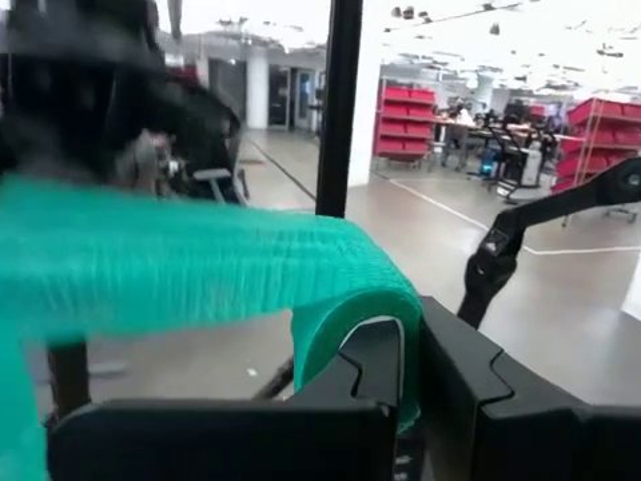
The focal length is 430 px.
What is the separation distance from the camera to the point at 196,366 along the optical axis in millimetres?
2337

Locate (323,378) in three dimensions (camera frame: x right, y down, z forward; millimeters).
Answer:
(1, 21, 65)

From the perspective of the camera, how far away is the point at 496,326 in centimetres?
283.6

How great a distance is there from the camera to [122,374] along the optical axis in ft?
7.358

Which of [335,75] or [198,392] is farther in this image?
[198,392]

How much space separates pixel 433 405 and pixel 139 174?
0.641 ft

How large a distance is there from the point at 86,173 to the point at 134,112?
40 mm

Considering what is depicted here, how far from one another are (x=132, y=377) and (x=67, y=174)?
2276 millimetres

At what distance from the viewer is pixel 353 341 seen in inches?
3.10

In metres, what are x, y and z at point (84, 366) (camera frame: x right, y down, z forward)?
(-0.283, 0.152, 0.545)

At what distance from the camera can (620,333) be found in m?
2.832

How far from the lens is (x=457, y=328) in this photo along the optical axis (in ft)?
0.272

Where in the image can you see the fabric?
[171,289]

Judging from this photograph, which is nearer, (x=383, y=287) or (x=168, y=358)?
(x=383, y=287)

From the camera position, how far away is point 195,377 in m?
2.247

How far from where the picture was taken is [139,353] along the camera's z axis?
2435 mm

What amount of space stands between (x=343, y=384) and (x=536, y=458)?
0.028 meters

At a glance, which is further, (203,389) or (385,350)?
(203,389)
